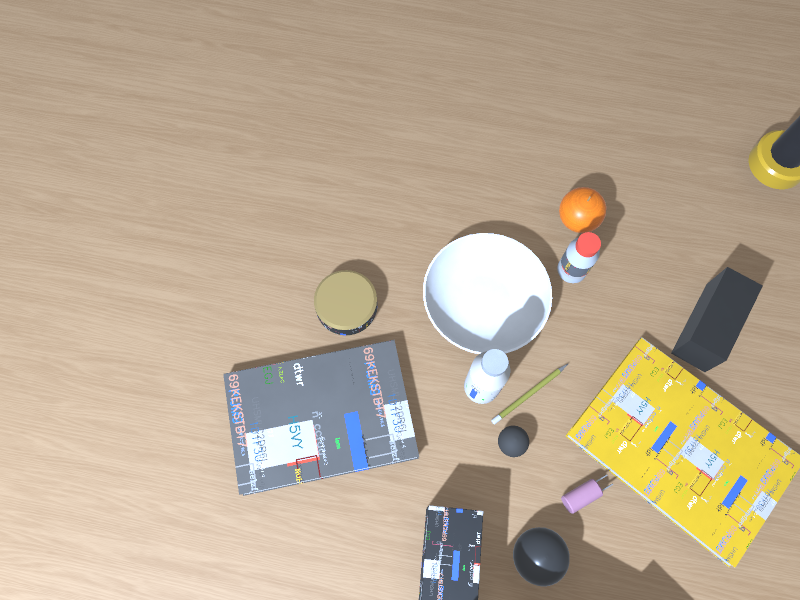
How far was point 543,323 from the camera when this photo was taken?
3.068 feet

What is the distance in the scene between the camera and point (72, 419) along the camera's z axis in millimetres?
931

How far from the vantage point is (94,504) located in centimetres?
89.6

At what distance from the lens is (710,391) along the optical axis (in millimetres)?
929

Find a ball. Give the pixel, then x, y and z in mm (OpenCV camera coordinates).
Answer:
(513,441), at (142, 177, 885)

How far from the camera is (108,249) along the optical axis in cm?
100.8

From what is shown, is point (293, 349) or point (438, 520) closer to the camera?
point (438, 520)

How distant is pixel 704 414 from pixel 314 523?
0.521m

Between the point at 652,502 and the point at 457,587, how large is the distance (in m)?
0.280

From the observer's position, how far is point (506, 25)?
3.727 feet

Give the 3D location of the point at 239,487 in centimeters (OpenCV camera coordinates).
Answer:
(-19.9, 23.3, 88.0)

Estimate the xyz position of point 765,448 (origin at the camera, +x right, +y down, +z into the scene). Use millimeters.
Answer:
(467, 190, 906)

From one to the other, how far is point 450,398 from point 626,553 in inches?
11.39

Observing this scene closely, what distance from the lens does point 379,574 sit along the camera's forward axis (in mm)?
871

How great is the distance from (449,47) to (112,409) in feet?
2.414

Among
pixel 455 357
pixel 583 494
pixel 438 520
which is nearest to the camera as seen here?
pixel 438 520

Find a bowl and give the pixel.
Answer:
(487, 293)

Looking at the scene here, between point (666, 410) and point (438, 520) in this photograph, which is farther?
point (666, 410)

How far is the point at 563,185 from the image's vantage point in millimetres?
1044
